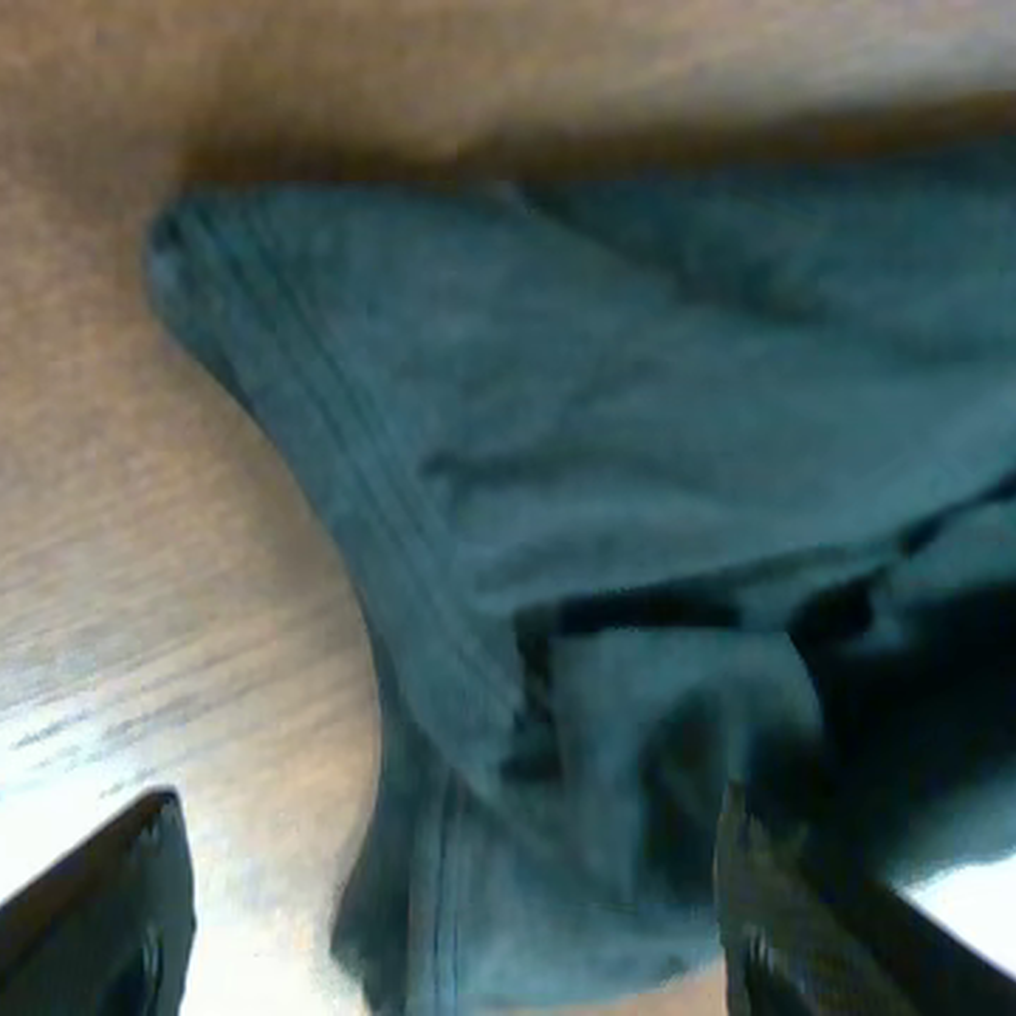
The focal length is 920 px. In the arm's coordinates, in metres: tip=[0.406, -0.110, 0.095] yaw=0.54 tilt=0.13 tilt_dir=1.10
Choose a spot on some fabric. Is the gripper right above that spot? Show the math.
Fabric: pixel (825, 464)
Going straight down, the gripper lands at: (407, 500)
Gap right in the picture ≈ 0.088 m
Gap up in the picture ≈ 0.003 m
Picture right, in the arm's axes = (cos(yaw), sin(yaw)) = (cos(0.54), sin(0.54)) = (0.858, 0.514)
Picture up, in the arm's axes = (-sin(yaw), cos(yaw)) = (-0.514, 0.858)
Move = gap right * picture right + gap up * picture up = 0.088 * (0.858, 0.514) + 0.003 * (-0.514, 0.858) = (0.074, 0.048) m
New position = tip + move = (0.406, -0.110) + (0.074, 0.048) = (0.480, -0.062) m
Length of the move = sqrt(0.074^2 + 0.048^2) = 0.088 m
Lined up (within 0.02 m)? 0.088 >= 0.02, so no
